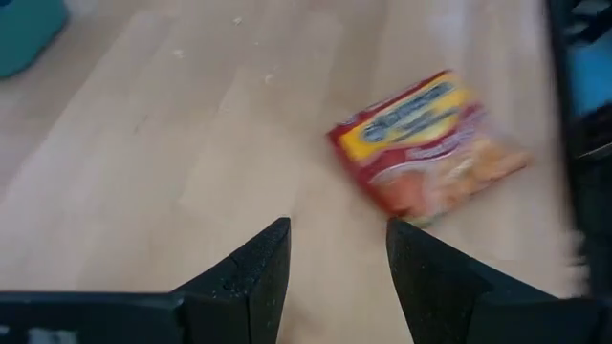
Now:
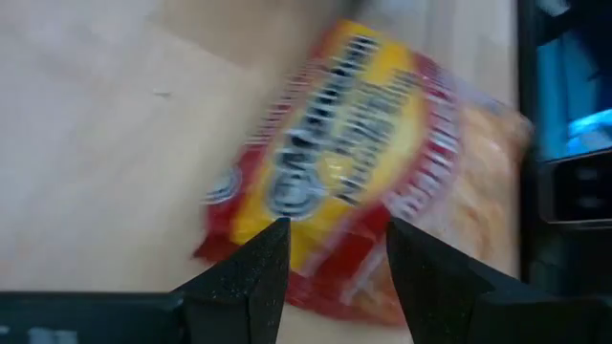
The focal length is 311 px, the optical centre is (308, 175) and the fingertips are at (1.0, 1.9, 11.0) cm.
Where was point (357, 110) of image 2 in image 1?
[419, 118]
